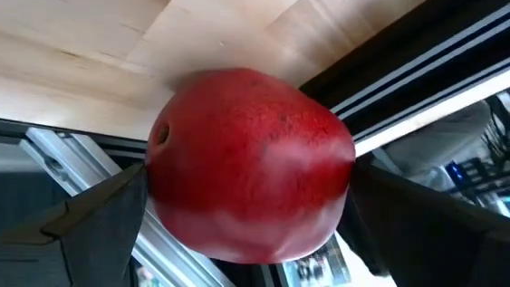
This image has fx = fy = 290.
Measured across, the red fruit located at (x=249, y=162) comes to 0.074 m.
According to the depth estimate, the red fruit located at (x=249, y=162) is 0.094 m from the camera.
